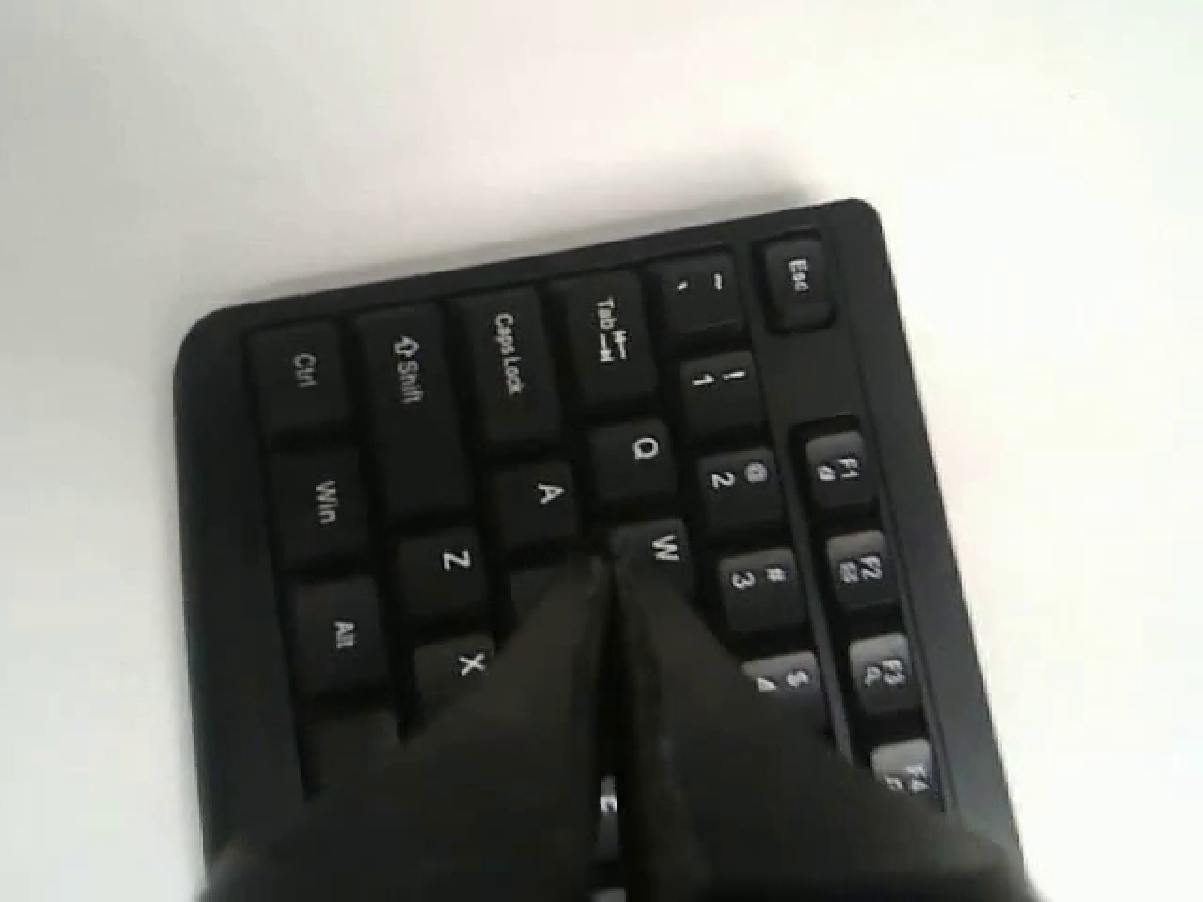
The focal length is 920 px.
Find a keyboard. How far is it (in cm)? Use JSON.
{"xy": [690, 399], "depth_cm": 17.3}
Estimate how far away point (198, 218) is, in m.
0.19
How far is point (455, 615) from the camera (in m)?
0.17
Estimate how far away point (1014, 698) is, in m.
0.19
